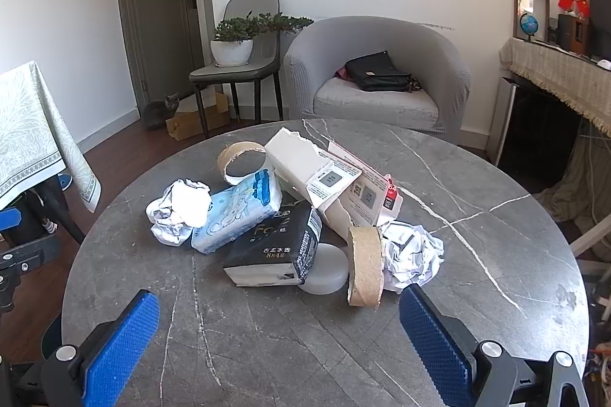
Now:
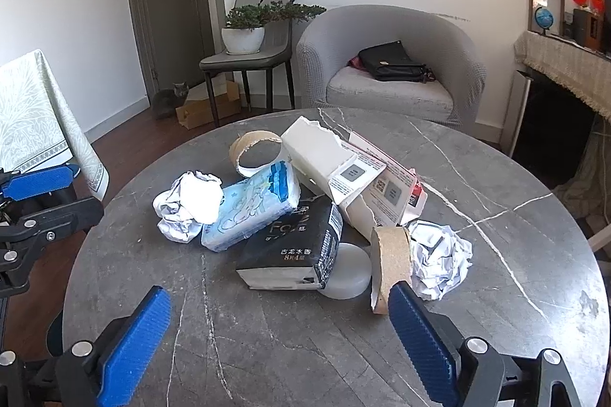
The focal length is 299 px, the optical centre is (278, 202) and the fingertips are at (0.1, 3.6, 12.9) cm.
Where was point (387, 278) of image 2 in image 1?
[360, 273]
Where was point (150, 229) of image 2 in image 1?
[143, 234]
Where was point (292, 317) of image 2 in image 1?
[275, 311]
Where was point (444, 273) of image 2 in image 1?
[415, 268]
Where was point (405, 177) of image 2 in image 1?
[379, 181]
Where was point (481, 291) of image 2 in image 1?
[455, 286]
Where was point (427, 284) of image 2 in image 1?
[399, 278]
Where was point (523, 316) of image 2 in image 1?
[497, 308]
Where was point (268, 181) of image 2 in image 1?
[252, 187]
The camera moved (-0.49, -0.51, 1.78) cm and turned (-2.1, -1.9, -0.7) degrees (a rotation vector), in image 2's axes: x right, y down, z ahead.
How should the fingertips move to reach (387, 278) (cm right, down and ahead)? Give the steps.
Match in image 1: (360, 273)
Lens distortion: too large to triangulate
Depth by eye ~ 14.3 cm
Right of the camera ~ 5.6 cm
Down from the camera ~ 3.9 cm
Offset = (right, down, depth) - fingertips = (5.6, 3.9, 14.3) - (0.1, 3.6, 12.9) = (5.5, 0.3, 1.4) cm
Is that point where the fingertips would close? no
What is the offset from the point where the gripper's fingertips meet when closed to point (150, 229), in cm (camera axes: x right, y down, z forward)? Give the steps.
Match in image 1: (143, 234)
Lens distortion: small
Corrected for the turn = (143, 234) rotated by (2.1, 1.9, 0.7) degrees = (155, 221)
Disparity in y = 221 - 229 = -8 px, too small to triangulate
Depth by eye ~ 24.0 cm
Right of the camera ~ -11.0 cm
Down from the camera ~ 2.3 cm
Offset = (right, down, depth) - fingertips = (-11.0, 2.3, 24.0) - (0.1, 3.6, 12.9) = (-11.1, -1.3, 11.1) cm
Is that point where the fingertips would close? no
